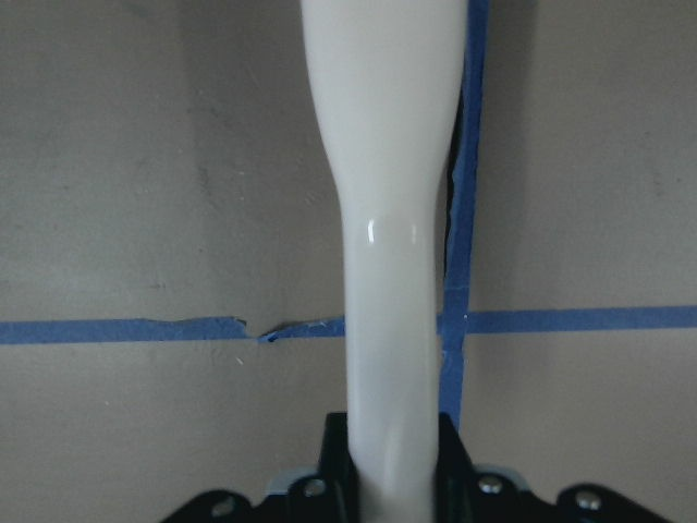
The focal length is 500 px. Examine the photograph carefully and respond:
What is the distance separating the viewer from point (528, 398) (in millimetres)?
216

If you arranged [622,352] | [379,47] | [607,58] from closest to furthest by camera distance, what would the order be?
1. [379,47]
2. [607,58]
3. [622,352]

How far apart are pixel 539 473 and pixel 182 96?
21.8cm

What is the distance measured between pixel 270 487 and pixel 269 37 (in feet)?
0.572

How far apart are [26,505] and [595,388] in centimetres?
26.2

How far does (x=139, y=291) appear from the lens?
195 mm

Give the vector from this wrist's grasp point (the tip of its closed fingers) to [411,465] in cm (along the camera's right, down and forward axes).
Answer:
(0.3, -0.8, -3.3)

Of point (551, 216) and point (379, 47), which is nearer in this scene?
point (379, 47)

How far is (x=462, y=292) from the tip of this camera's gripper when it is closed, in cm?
6.8

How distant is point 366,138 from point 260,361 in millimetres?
119

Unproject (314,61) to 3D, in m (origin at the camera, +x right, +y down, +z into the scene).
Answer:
(-0.010, -0.049, 0.126)

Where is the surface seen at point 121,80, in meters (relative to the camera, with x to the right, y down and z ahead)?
(-0.078, -0.060, 0.169)

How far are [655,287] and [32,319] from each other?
0.247 meters

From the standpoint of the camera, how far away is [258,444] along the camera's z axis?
0.221 metres

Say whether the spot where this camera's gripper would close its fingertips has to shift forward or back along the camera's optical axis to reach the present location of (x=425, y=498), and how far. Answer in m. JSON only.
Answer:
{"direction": "back", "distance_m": 0.030}

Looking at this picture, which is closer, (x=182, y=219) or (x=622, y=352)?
(x=182, y=219)

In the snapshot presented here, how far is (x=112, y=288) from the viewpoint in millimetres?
194

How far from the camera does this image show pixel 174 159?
0.584ft

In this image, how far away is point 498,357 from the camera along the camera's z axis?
208 millimetres

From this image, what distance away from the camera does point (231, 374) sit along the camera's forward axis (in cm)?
20.9

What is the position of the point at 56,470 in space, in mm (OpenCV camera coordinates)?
(-134, 95, 224)

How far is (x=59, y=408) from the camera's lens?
213 mm

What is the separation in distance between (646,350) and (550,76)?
0.120 metres

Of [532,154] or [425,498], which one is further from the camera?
[532,154]

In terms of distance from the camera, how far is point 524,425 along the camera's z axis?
0.723 ft

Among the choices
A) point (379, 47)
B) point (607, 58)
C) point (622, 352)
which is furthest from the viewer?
point (622, 352)

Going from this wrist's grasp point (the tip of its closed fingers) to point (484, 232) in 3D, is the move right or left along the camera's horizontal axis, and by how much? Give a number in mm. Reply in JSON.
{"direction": "right", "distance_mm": 38}
